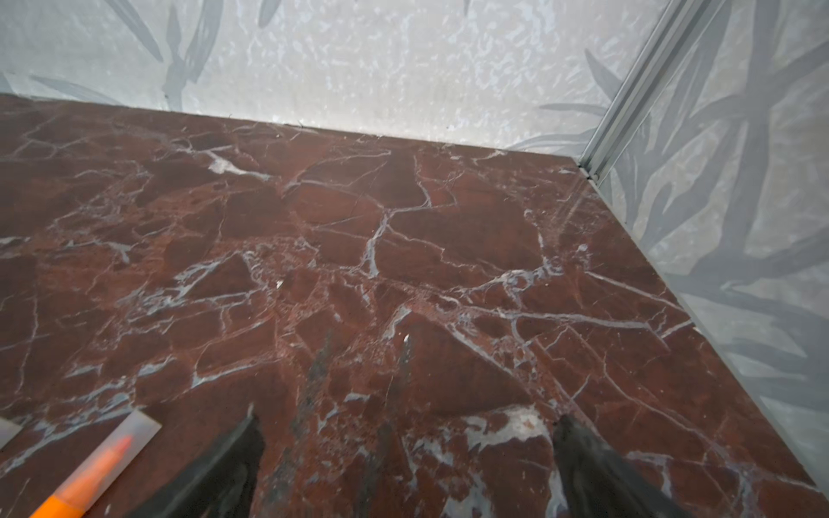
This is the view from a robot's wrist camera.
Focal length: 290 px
Checking alignment with the orange pen at (71, 491): does the arm go left or right? left
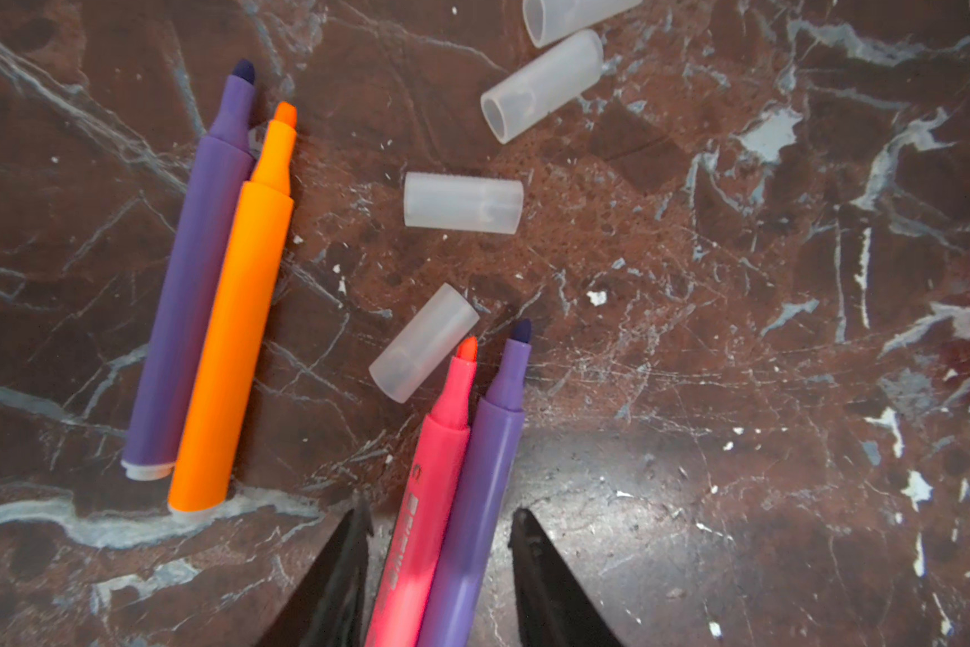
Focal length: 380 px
Checking alignment with the orange pen at (236, 308): does the arm go left or right? left
